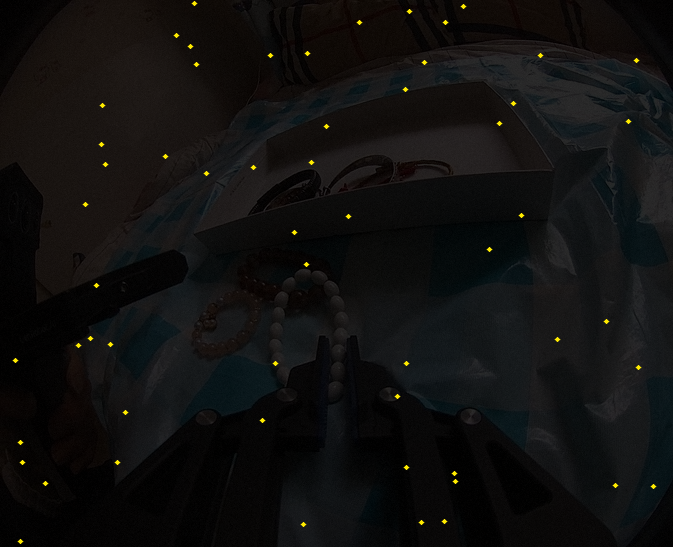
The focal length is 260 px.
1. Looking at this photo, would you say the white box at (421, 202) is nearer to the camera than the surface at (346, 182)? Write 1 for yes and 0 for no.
1
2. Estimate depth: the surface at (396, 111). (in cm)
About 24.0 centimetres.
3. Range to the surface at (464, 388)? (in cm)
About 8.5 centimetres.
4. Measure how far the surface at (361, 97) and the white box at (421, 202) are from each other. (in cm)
About 48.8 centimetres.
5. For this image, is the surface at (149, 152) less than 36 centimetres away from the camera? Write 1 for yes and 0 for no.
0
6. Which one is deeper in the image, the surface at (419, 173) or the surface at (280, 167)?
The surface at (280, 167).
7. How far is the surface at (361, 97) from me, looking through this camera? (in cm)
About 46.4 centimetres.
